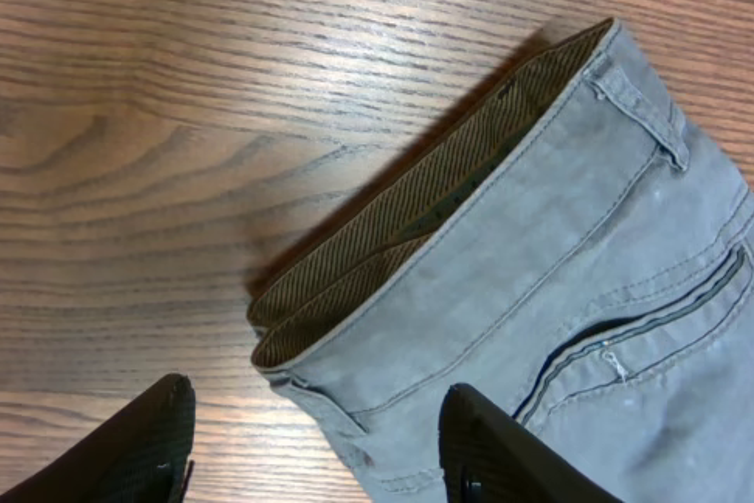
Left or right: which direction should I push the stitched back pocket to widen its gap from the photo's centre line? Format: JSON
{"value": "right"}
Sweeping left in the camera image, does the gripper travel away from or toward the stitched back pocket? Format: JSON
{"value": "away from"}
